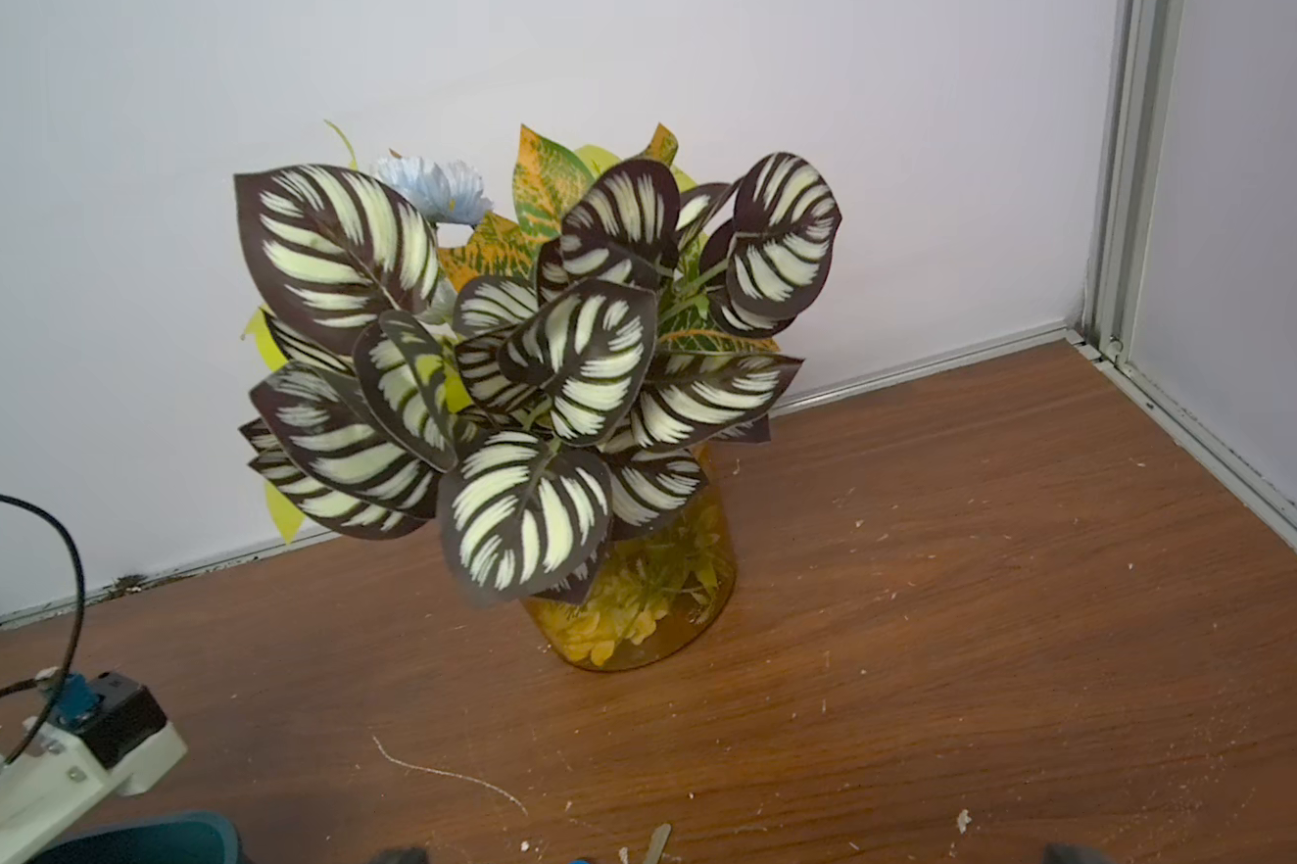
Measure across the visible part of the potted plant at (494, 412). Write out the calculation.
True size: about 14.6 cm
Opposite edges: (461, 580), (549, 140)
Size in the image = sqrt((549 - 461)^2 + (580 - 140)^2) = 449 px
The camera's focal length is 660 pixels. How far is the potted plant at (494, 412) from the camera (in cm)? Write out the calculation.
Distance from the camera = focal length * true size / size in the image = 660 * 14.6 / 449 = 21.5 cm
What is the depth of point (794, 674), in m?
0.394
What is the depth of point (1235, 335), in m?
0.465
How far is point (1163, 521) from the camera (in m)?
0.408
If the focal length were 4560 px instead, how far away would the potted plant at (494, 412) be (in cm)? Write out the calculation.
Distance from the camera = focal length * true size / size in the image = 4560 * 14.6 / 449 = 148.3 cm
